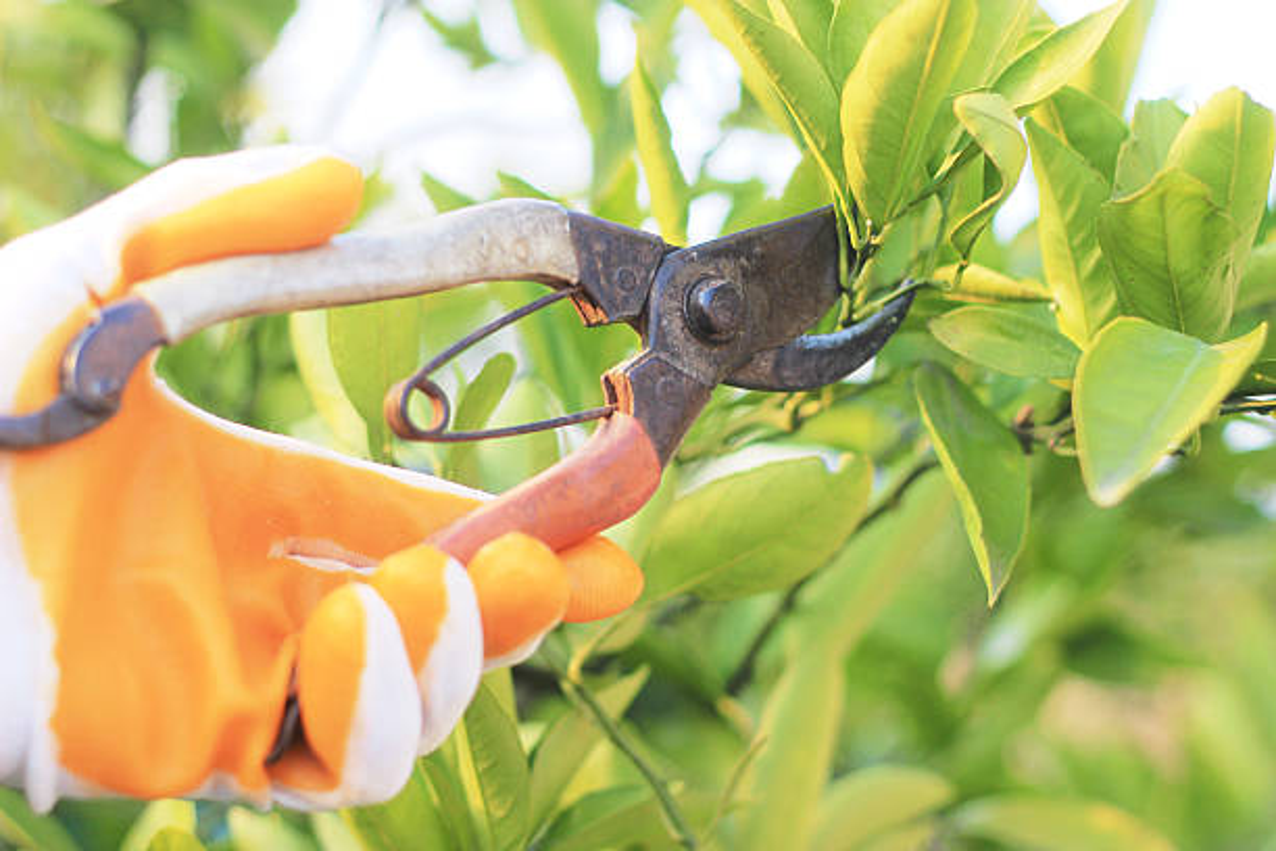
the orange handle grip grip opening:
1.6 centimeters
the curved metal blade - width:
1.2 centimeters
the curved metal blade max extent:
4.8 centimeters
